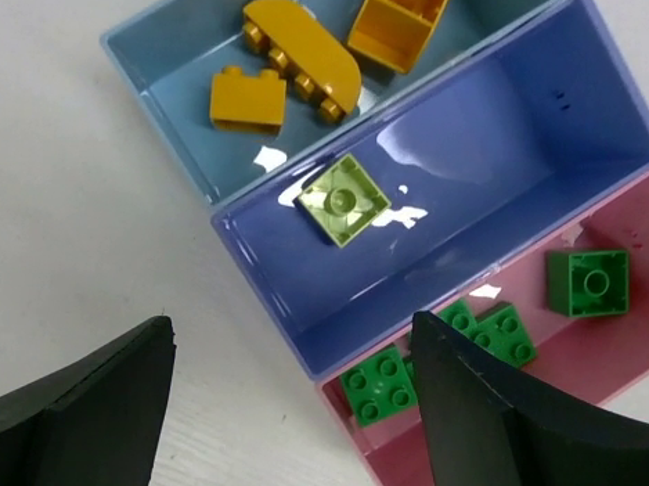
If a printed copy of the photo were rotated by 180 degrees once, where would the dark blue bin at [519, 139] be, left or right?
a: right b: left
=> b
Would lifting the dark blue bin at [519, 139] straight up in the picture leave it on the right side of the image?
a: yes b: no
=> a
